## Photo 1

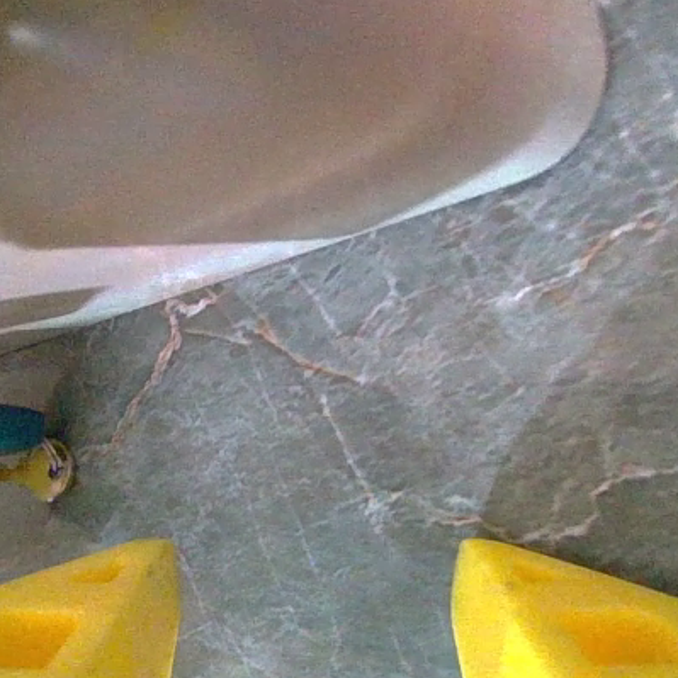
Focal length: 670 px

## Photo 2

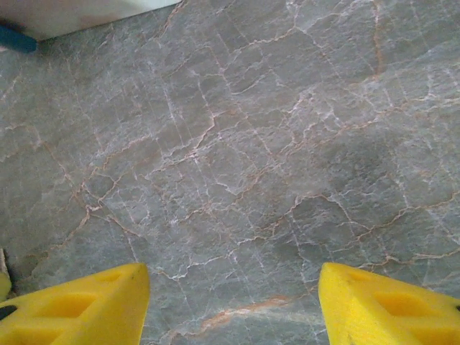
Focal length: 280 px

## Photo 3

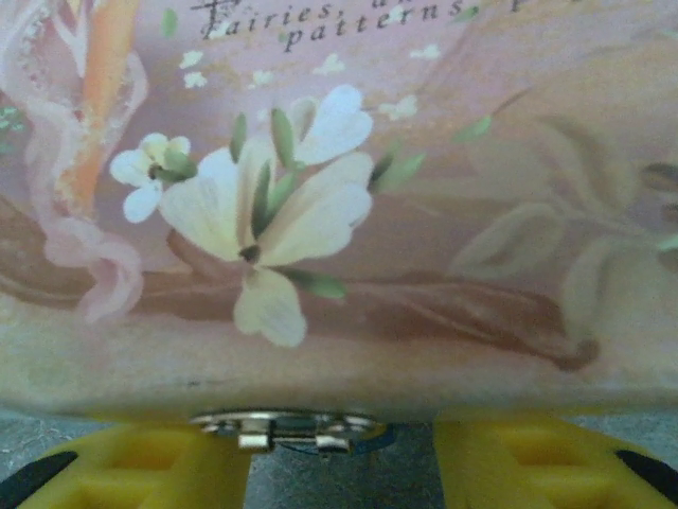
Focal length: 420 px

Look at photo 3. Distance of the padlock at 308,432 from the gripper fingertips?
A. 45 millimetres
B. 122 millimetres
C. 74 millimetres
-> A. 45 millimetres
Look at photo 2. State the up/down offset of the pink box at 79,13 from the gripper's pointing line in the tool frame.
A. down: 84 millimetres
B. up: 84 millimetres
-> B. up: 84 millimetres
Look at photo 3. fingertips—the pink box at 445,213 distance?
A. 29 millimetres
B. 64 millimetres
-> B. 64 millimetres
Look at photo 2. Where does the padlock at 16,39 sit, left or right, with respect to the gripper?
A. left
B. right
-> A. left
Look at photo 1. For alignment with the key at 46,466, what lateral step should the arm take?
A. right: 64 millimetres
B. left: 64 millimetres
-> B. left: 64 millimetres
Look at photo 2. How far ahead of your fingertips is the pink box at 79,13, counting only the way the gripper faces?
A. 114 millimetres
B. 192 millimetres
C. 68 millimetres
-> A. 114 millimetres
